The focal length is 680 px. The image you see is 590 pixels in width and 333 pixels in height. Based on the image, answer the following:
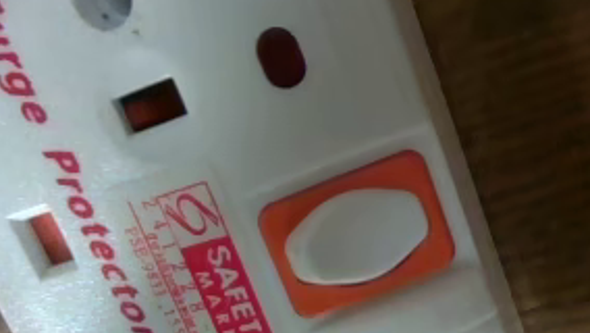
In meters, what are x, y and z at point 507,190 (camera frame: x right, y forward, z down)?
(0.032, 0.097, 0.003)

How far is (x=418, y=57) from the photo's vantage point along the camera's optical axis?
0.280 ft

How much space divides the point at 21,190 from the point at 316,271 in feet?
0.126

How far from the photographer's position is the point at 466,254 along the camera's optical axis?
0.082 m

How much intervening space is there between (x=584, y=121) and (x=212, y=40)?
52mm

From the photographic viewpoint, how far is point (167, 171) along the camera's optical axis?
0.084 m

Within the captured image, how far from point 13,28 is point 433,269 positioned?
0.185 feet

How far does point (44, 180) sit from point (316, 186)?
34 mm

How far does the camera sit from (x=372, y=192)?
0.080 m

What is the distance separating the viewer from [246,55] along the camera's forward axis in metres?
0.078

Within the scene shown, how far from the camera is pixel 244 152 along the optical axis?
0.081 m

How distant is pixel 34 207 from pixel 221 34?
34mm

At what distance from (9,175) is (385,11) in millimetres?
51

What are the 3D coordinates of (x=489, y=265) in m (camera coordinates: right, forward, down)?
(0.026, 0.088, 0.013)

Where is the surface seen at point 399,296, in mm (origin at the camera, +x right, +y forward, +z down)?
(13, 82, 16)

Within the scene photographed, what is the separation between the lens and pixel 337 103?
3.10 inches

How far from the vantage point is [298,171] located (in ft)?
0.264

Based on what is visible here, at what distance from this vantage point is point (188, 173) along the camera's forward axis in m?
0.083
